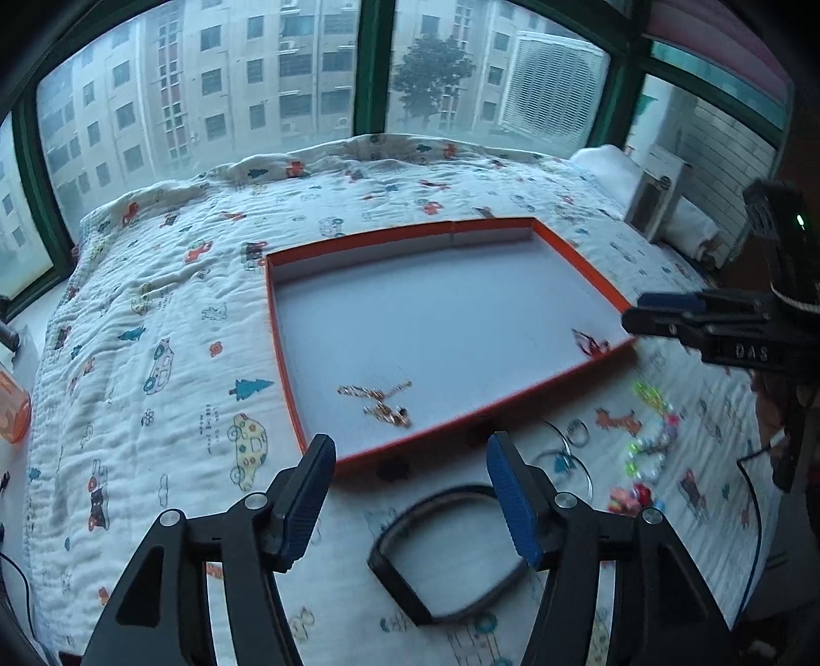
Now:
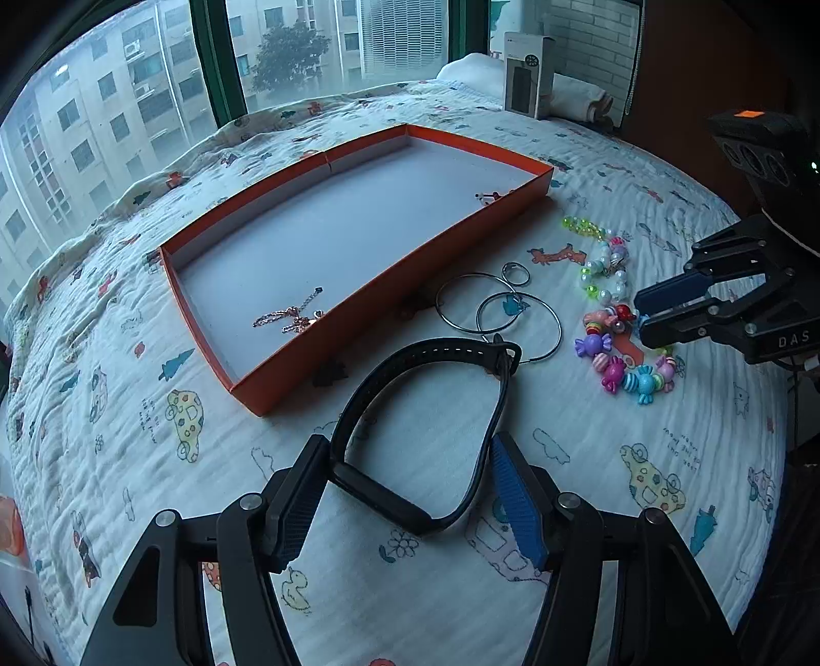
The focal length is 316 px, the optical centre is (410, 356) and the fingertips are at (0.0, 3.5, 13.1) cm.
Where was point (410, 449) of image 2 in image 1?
[435, 557]
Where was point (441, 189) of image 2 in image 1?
[546, 313]
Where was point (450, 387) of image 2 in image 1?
[485, 520]
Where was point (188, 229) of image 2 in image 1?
[299, 249]
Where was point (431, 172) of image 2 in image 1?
[541, 284]
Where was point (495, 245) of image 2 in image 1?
[571, 395]
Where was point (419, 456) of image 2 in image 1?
[440, 565]
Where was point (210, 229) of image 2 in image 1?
[321, 257]
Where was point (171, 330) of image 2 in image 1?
[254, 348]
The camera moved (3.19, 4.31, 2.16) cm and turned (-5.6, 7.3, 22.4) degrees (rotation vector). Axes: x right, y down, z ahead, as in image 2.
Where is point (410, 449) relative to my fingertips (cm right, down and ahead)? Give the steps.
Same point in image 1: (435, 557)
Lens distortion: too large to triangulate
Depth ≈ 13.2 cm
Right of the camera = (x − centre x) × depth / focal length = (410 − 410) × 13.2 / 316 = 0.0 cm
Down from the camera = (y − centre y) × depth / focal length = (449 − 356) × 13.2 / 316 = 3.9 cm
From the fingertips = (right, down, depth) − fingertips = (0.0, 3.9, 13.2) − (0.0, 3.5, 13.1) = (0.0, 0.4, 0.1) cm
Between the fingers? yes
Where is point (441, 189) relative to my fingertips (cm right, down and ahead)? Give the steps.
Same point in image 1: (546, 313)
Lens distortion: too large to triangulate
Depth ≈ 25.0 cm
Right of the camera ≈ 2.7 cm
Down from the camera ≈ -14.7 cm
From the fingertips = (right, down, depth) − fingertips = (2.7, -14.7, 25.0) − (0.0, 3.5, 13.1) = (2.7, -18.2, 11.9) cm
Between the fingers? no
